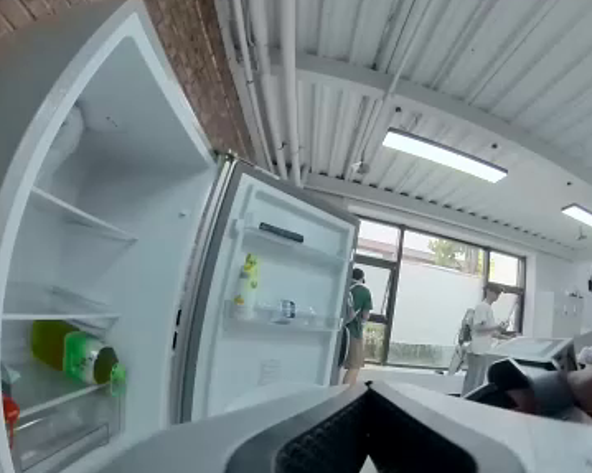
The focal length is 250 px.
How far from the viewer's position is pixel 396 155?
9.360 ft

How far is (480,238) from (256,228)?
14.120ft

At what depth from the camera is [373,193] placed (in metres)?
3.66

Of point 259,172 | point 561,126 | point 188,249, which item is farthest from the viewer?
point 561,126

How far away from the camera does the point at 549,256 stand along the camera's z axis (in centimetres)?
312.9

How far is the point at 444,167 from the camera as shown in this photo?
2.73 metres

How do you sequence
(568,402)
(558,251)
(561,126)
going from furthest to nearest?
1. (558,251)
2. (561,126)
3. (568,402)

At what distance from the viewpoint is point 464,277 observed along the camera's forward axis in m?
3.49

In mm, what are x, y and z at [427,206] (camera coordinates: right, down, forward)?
(2055, -519, 3569)

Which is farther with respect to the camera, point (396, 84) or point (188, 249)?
point (396, 84)

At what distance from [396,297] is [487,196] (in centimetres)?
211.8

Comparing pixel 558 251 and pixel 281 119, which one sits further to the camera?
pixel 558 251

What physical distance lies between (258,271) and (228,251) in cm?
9.3

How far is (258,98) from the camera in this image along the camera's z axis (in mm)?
2159

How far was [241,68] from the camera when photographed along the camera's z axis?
1.83 m

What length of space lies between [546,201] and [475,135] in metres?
1.87

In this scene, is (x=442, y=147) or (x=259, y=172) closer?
(x=259, y=172)

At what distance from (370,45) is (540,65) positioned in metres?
1.34

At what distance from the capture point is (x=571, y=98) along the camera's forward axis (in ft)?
3.74

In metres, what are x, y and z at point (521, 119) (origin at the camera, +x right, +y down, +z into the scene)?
(2.017, -1.215, 1.624)

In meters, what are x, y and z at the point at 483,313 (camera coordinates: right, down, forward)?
(2.076, 0.871, 2.169)

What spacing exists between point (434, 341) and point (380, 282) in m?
1.35

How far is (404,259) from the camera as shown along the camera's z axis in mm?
3668
